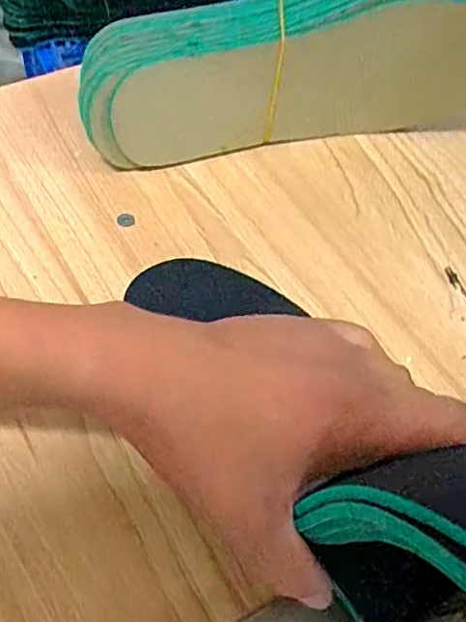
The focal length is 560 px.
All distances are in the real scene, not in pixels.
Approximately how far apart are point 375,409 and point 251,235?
0.177m

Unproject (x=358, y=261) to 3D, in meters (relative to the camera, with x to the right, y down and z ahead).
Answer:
(0.074, -0.029, 0.344)

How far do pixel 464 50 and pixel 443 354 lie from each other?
186mm

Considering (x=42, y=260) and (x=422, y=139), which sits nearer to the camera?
(x=42, y=260)

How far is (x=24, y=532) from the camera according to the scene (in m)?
0.237

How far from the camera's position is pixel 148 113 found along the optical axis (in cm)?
33.7

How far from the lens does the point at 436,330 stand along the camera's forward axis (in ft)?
1.059

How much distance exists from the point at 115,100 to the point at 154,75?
1.02 inches

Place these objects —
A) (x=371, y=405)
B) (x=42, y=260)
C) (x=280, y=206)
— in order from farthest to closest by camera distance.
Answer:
(x=280, y=206)
(x=42, y=260)
(x=371, y=405)

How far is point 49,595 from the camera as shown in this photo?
0.225 metres

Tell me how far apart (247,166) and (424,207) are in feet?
0.381

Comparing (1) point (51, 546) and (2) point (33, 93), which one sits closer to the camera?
(1) point (51, 546)

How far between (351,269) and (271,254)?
0.158 ft

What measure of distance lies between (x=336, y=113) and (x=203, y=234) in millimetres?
123

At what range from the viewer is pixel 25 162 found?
0.364m

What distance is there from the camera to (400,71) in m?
0.364

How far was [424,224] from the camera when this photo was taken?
1.204 ft

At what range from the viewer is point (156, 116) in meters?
0.341

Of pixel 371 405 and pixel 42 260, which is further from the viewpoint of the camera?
pixel 42 260

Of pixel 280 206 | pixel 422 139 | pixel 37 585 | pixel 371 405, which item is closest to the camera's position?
pixel 371 405

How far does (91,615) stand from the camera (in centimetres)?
22.4

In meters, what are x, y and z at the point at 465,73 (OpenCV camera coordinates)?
(0.144, -0.146, 0.374)

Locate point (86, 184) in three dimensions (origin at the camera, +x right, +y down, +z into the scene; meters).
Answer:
(-0.092, -0.078, 0.355)
